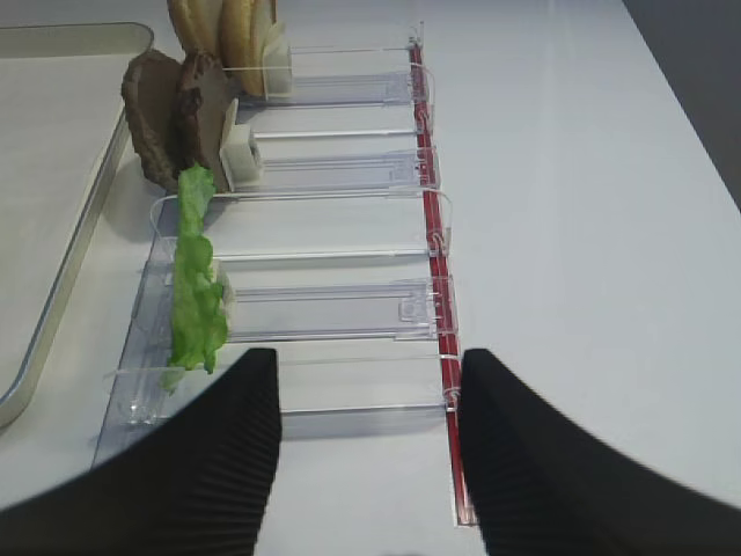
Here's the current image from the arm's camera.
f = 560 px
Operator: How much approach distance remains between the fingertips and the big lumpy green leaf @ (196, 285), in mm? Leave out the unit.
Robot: 115
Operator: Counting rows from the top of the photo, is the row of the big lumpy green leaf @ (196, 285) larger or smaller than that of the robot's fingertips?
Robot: smaller
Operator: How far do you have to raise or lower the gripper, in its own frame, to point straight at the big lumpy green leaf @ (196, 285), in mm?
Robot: 30 down
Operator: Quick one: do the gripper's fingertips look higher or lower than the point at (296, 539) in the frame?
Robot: higher
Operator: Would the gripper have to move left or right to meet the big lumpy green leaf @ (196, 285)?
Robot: left
